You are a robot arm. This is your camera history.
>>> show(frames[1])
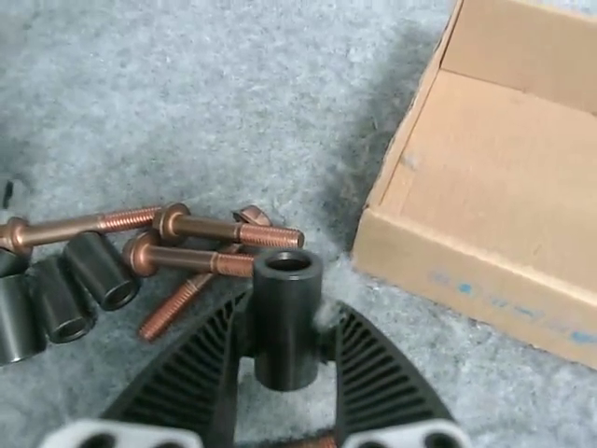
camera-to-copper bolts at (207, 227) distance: 19.0 cm.
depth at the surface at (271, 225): 20.0 cm.
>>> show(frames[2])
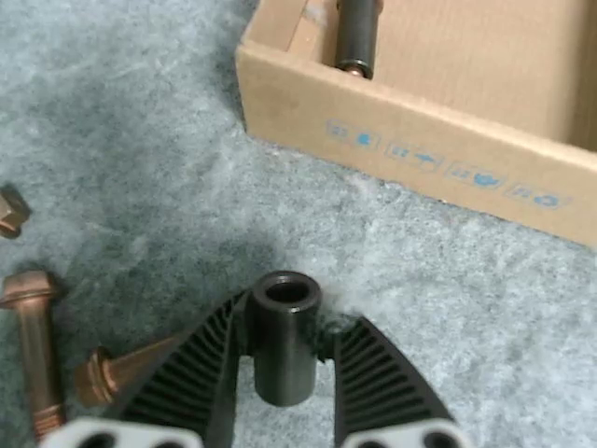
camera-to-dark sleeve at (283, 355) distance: 11.3 cm.
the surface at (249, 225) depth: 16.3 cm.
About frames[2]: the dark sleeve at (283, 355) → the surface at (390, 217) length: 7.8 cm.
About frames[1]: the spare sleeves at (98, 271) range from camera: 18.2 cm.
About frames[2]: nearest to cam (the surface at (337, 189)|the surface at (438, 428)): The surface at (438, 428).
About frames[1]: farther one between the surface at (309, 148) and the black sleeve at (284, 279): The surface at (309, 148).
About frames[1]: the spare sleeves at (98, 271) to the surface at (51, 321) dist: 2.6 cm.
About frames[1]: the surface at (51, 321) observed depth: 17.1 cm.
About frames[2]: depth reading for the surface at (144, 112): 17.6 cm.
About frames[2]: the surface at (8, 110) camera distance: 17.2 cm.
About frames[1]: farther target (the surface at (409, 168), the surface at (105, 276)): The surface at (409, 168).
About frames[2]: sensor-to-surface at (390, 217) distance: 16.8 cm.
